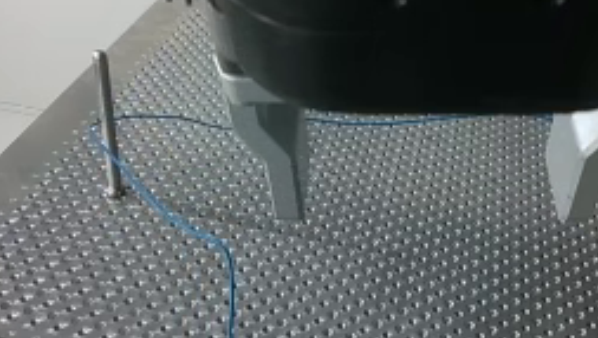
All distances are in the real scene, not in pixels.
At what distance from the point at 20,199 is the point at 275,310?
0.911 ft

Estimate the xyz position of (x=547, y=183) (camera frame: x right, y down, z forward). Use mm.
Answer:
(281, 16, 792)

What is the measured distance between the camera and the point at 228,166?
78.1 cm

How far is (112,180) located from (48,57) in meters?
1.241

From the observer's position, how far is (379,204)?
74.8 centimetres

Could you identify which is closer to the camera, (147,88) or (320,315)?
(320,315)

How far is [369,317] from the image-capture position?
62.4 cm

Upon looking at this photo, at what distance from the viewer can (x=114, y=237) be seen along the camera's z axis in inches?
27.06

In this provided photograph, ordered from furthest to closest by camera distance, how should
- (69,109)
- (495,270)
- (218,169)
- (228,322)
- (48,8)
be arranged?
(48,8)
(69,109)
(218,169)
(495,270)
(228,322)

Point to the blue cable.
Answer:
[180, 221]

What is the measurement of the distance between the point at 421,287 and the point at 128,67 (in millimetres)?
486

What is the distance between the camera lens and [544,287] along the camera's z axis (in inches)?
26.16

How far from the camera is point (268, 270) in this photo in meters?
0.664

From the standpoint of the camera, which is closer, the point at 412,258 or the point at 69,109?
the point at 412,258

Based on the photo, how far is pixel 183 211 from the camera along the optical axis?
2.371 ft

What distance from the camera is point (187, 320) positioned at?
615 millimetres

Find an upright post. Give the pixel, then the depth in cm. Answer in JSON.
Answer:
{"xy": [107, 124], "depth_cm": 68.6}

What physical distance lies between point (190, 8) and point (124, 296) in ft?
1.845

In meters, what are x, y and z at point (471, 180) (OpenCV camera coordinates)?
(0.193, 0.013, 0.789)
